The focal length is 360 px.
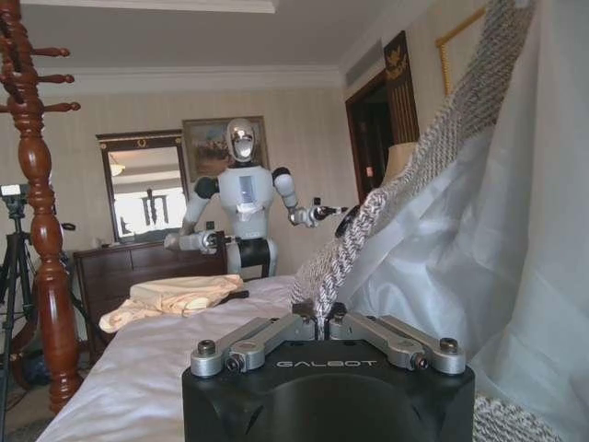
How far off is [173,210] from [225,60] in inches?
60.10

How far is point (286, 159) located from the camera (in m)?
3.81

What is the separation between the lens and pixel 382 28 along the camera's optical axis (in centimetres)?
313.2

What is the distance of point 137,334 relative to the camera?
3.247 ft

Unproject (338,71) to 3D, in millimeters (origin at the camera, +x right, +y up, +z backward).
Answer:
(456, 1706, -3977)

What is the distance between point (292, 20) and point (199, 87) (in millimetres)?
1151

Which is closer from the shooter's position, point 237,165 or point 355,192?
point 237,165

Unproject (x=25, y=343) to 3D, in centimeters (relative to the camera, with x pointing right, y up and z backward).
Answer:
(-183.2, -79.3, -242.6)

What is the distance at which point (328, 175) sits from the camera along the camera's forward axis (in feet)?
12.89

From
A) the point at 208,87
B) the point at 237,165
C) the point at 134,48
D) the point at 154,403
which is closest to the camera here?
the point at 154,403

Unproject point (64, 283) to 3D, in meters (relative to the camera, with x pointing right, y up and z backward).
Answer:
(-0.718, -0.176, -1.114)

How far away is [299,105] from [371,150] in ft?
2.98

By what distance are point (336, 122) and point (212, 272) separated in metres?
2.10

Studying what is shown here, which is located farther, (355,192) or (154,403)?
(355,192)

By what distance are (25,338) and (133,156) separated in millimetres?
1691

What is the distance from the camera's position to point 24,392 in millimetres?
2390

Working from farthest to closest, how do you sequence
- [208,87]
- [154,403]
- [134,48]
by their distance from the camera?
[208,87] → [134,48] → [154,403]

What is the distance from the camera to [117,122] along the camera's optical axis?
3.33 meters

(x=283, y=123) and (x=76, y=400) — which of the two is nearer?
(x=76, y=400)

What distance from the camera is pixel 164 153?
339.3 cm

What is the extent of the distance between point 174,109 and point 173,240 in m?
2.09

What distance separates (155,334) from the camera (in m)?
0.95

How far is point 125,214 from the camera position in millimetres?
3277
